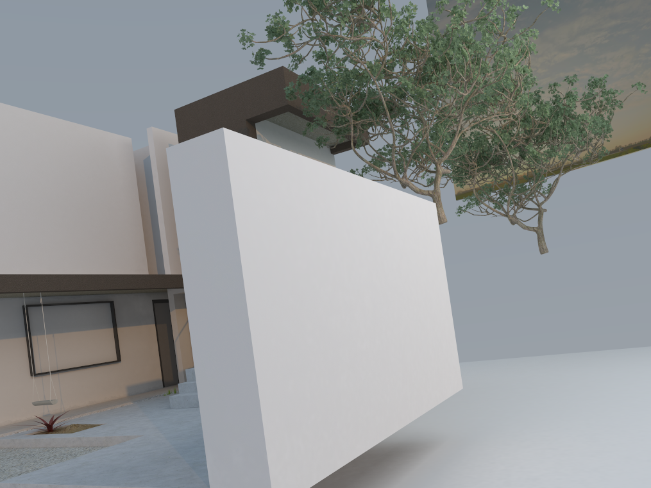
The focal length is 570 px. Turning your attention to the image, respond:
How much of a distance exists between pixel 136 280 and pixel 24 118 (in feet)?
13.0

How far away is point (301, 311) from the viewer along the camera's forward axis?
397 centimetres

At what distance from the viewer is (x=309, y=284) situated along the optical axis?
13.6ft

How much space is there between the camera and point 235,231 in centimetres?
350

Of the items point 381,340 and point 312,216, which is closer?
point 312,216

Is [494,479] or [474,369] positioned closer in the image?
[494,479]

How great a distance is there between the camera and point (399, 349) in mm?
5386

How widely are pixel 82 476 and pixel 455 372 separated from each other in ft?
14.1

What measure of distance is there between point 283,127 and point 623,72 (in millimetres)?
11814

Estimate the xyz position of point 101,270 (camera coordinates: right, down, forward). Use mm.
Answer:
(-4690, 565, 11834)

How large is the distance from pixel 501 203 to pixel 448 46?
8830mm

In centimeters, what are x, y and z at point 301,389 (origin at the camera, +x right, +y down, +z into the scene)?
(-16, 99, 378)

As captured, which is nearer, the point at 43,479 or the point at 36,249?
the point at 43,479

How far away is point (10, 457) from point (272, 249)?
16.1 ft

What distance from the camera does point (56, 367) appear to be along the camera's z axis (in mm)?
10458

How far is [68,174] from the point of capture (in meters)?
11.7

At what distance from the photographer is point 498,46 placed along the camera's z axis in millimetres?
7894

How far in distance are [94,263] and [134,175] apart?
2.50 m

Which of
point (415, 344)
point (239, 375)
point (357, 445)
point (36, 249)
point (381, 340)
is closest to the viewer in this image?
point (239, 375)

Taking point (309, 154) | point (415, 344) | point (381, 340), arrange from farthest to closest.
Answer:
point (309, 154) → point (415, 344) → point (381, 340)

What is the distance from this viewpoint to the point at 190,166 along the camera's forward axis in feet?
12.1

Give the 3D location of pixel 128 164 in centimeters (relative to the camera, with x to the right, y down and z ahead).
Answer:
(-449, -180, 1314)

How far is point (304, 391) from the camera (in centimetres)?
380
